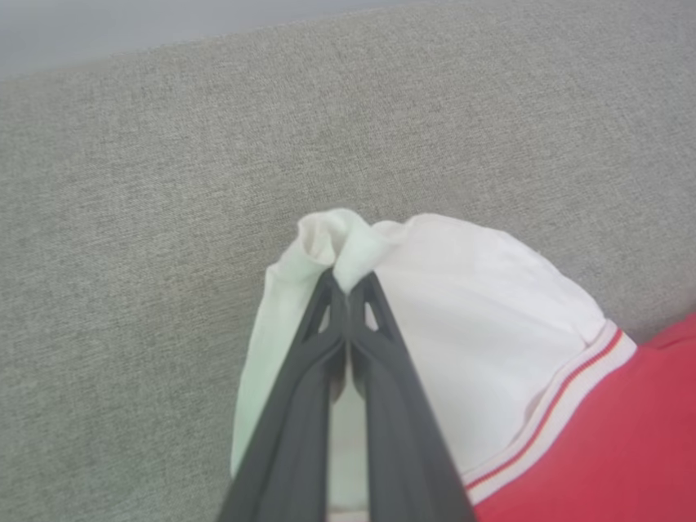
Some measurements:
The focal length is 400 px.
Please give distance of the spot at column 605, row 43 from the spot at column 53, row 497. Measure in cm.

About 38.2 centimeters

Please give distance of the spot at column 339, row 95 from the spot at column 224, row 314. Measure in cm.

About 13.0 centimeters

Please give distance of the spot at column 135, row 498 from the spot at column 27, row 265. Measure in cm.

About 10.7 centimeters

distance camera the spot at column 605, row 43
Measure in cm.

About 25.2 centimeters

